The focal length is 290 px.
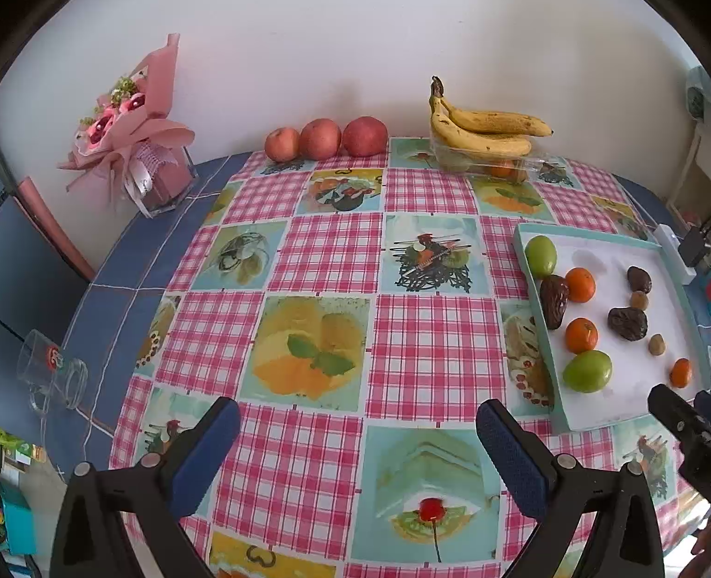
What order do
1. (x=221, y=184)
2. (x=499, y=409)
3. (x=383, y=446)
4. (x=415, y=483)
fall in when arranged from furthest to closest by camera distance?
1. (x=221, y=184)
2. (x=383, y=446)
3. (x=415, y=483)
4. (x=499, y=409)

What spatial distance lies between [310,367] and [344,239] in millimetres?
163

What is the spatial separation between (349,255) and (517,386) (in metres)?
0.224

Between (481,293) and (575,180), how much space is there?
1.217 ft

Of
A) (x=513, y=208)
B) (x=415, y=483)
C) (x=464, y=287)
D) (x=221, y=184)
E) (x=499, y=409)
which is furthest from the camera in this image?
(x=221, y=184)

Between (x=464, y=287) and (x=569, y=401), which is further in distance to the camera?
(x=464, y=287)

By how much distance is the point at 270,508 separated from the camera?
0.172 m

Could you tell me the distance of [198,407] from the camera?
233 millimetres

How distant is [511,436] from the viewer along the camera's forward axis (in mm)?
72

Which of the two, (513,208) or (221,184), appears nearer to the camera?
(513,208)

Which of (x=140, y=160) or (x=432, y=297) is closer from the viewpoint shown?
(x=432, y=297)

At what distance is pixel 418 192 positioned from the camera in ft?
1.215

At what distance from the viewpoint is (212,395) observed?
0.240m

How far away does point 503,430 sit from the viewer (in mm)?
76

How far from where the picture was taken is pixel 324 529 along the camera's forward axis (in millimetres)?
159

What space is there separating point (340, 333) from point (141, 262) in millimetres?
390

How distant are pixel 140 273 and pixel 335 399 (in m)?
0.391

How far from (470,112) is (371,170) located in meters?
0.188

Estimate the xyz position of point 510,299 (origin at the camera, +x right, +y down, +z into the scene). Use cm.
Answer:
(15.9, 0.8, 26.2)

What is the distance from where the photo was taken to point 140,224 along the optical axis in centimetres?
47.4

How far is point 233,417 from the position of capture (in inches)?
3.61

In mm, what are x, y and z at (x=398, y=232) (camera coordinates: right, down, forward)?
(52, -68, 335)

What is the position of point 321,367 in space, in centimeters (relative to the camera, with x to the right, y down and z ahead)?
(-3.0, 7.0, 24.8)
